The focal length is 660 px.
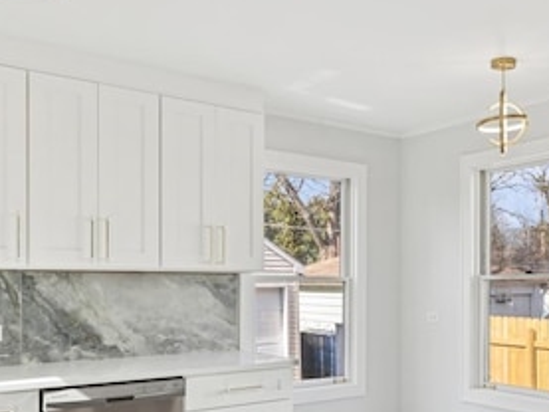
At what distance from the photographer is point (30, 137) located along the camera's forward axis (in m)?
3.45

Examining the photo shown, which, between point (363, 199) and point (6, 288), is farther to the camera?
point (363, 199)

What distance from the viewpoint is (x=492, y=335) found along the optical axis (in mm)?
4413

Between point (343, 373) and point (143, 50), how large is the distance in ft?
8.63

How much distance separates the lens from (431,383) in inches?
187

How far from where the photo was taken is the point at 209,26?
321cm

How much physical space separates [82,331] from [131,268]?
18.9 inches

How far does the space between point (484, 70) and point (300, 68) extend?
1023mm

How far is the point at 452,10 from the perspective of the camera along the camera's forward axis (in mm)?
2883

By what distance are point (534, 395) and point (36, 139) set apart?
3262 mm

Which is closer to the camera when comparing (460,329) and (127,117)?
(127,117)

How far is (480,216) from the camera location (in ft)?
15.0

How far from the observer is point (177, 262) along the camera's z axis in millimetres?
3791

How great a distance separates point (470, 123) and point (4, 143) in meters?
2.95

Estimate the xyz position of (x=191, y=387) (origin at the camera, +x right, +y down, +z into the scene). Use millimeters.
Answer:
(-417, 931, 3379)

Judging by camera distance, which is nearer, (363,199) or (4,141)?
(4,141)

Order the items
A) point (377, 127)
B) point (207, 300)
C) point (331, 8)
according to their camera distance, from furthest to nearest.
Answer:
point (377, 127) → point (207, 300) → point (331, 8)

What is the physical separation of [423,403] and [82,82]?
3201mm

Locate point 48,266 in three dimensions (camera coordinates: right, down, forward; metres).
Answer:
(-1.11, 0.31, 3.44)

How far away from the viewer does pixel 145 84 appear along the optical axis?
3787mm

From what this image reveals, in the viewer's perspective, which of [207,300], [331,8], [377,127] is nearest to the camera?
[331,8]

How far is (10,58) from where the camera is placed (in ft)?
11.3

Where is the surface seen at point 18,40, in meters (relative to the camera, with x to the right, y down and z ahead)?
(-1.21, -0.78, 3.46)
